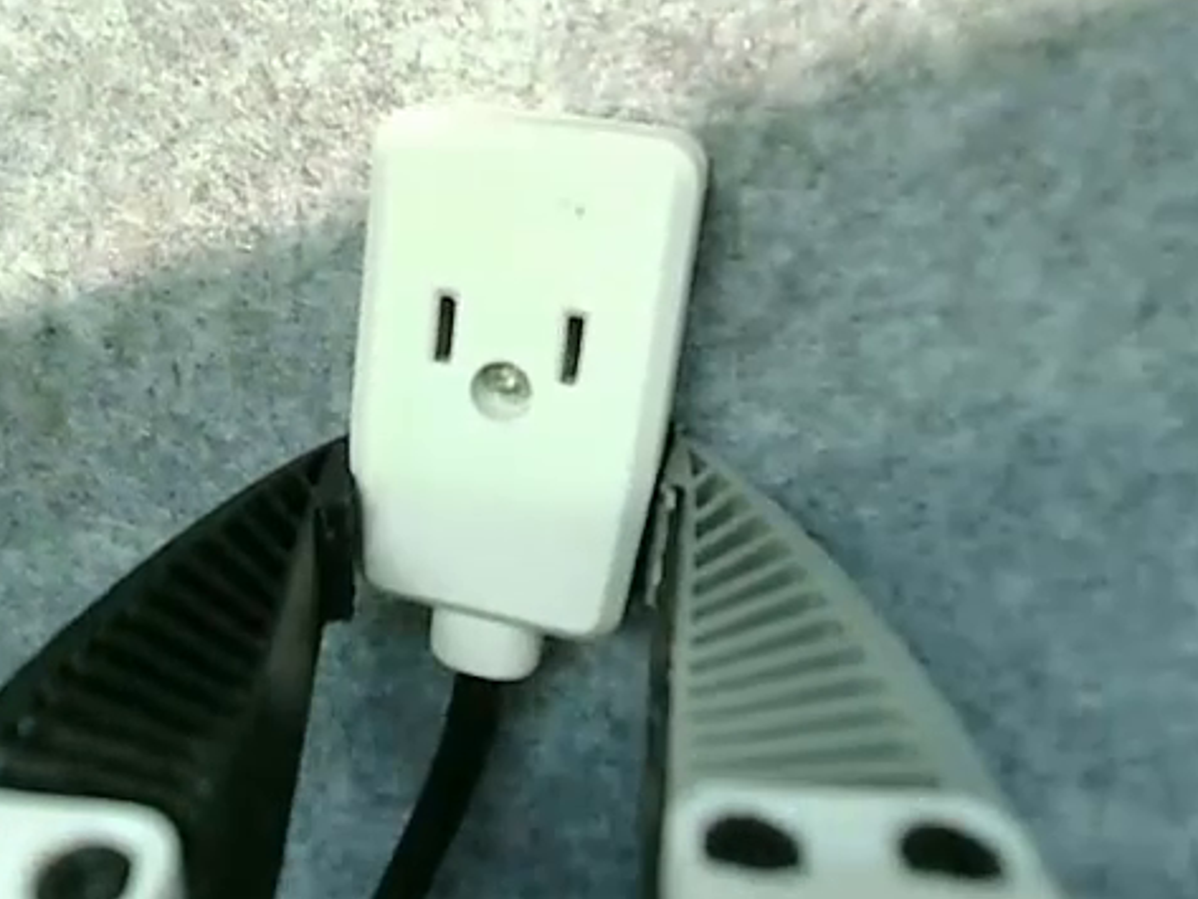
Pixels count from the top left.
Lengthwise, the white plug at column 530, row 236 comes in at around 2.3 in.
The physical width of the white plug at column 530, row 236 comes out to 1.3 in.
